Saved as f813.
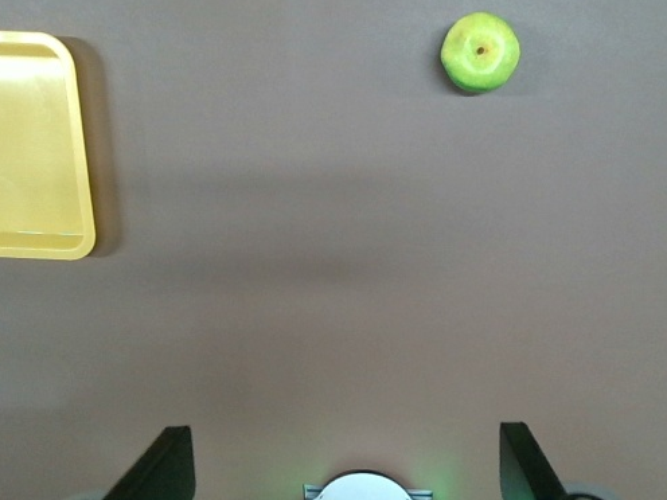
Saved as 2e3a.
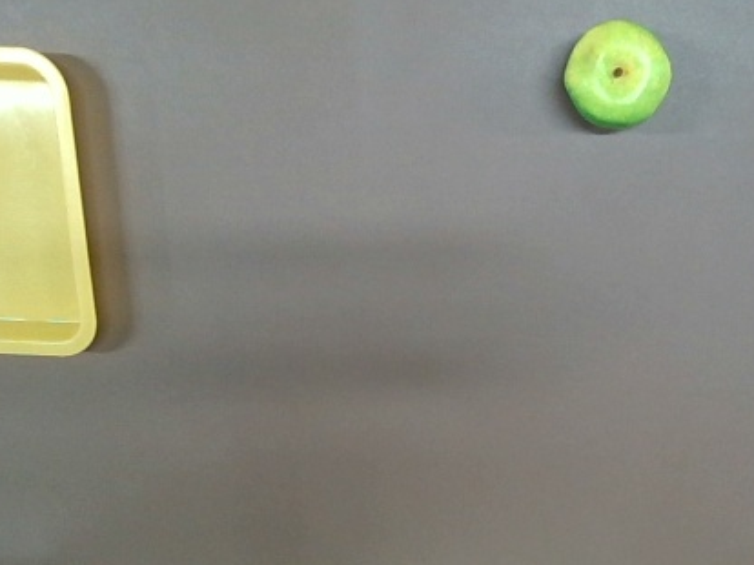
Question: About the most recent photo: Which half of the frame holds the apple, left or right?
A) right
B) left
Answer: A

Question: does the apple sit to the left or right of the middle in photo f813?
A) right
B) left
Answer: A

